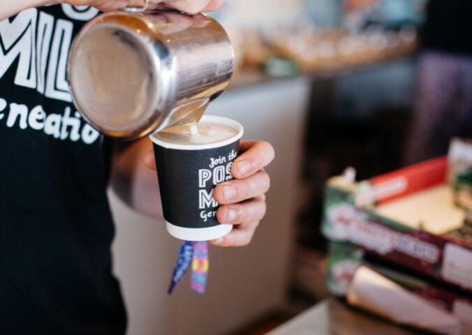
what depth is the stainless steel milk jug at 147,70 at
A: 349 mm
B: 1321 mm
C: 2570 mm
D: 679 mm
D
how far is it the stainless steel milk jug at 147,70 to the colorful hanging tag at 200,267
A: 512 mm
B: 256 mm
B
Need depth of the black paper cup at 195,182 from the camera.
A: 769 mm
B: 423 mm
A
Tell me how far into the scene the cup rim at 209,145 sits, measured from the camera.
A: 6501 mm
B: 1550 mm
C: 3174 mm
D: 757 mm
D
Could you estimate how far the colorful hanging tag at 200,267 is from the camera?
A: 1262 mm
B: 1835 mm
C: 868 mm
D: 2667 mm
C
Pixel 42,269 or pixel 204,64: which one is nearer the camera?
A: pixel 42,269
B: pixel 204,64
B
